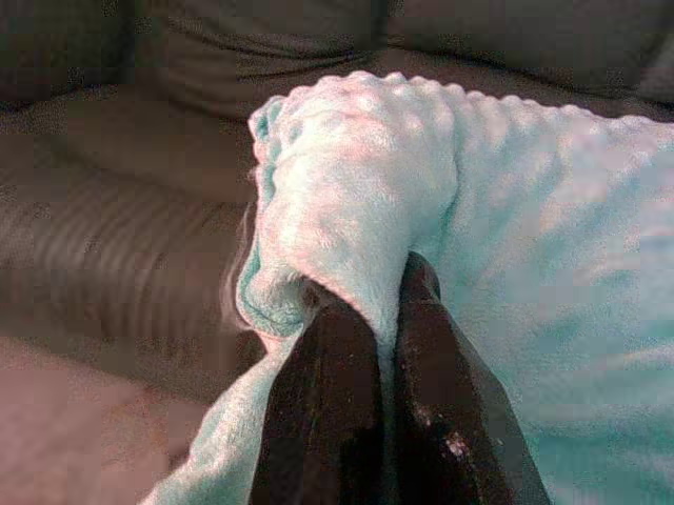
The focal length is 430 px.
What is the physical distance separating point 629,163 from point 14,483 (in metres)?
0.93

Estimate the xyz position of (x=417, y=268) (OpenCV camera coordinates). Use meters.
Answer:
(0.016, 0.003, 0.088)

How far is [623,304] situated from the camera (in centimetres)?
11.2

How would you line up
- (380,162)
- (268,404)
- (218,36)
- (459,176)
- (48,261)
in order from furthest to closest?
(218,36) > (48,261) > (459,176) > (380,162) > (268,404)

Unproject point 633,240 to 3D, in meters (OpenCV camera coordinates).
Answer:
(0.086, -0.004, 0.124)

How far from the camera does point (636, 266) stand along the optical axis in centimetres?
11.8

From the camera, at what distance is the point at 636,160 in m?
0.14

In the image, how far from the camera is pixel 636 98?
34.19 inches

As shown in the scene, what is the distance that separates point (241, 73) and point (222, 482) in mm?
904

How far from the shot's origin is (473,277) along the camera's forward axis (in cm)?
12.1

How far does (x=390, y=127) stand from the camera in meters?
0.12

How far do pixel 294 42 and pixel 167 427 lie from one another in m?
0.79

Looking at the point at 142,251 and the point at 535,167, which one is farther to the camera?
the point at 142,251

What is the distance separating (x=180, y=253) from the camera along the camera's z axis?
54.3 centimetres

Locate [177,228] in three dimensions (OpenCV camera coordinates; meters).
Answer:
(-0.218, -0.033, 0.569)

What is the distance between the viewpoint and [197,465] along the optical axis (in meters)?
0.07

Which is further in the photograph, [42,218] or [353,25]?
[353,25]

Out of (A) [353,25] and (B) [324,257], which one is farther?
(A) [353,25]

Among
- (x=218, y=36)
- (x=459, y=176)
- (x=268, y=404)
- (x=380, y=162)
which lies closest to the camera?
(x=268, y=404)

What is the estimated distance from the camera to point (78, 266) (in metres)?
0.52

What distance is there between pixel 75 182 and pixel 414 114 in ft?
1.98

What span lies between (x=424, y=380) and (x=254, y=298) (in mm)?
48

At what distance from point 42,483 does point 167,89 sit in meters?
0.75
